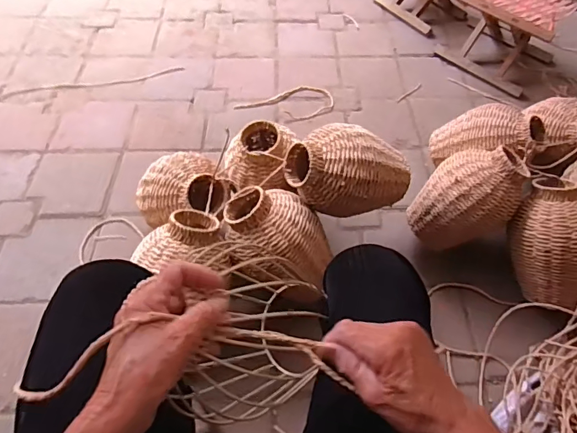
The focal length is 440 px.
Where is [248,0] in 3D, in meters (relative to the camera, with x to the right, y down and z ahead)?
(-0.152, -0.837, 1.620)

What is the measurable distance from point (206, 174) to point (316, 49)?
0.820m

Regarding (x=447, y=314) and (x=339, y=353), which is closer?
(x=339, y=353)

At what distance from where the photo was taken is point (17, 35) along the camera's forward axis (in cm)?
146.6

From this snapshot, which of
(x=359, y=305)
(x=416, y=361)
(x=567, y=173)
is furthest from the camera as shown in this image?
(x=567, y=173)

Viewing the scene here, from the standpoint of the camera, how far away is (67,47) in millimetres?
1434

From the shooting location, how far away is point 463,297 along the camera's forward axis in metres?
0.968

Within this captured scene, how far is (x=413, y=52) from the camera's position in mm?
1451

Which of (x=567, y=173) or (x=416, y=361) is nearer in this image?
(x=416, y=361)

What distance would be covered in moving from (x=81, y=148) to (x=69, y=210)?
0.671 feet

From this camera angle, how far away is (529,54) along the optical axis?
142.0 centimetres

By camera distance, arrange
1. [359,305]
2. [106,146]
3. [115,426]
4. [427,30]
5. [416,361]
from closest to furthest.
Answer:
1. [115,426]
2. [416,361]
3. [359,305]
4. [106,146]
5. [427,30]

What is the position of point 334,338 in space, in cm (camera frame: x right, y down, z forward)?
(4.0, 10.2, 38.4)

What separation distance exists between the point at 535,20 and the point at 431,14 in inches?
19.15

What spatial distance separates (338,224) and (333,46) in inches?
28.73

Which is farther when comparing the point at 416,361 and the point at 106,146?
the point at 106,146

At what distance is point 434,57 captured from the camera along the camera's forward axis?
145.4 cm

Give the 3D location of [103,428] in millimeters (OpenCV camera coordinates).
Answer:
(-116, 133, 303)

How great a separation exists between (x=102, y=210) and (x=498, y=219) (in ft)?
2.950

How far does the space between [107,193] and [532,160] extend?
1.018m

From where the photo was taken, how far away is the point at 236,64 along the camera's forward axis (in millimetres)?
1398

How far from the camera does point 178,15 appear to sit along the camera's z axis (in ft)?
5.083

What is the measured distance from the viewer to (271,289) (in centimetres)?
62.5
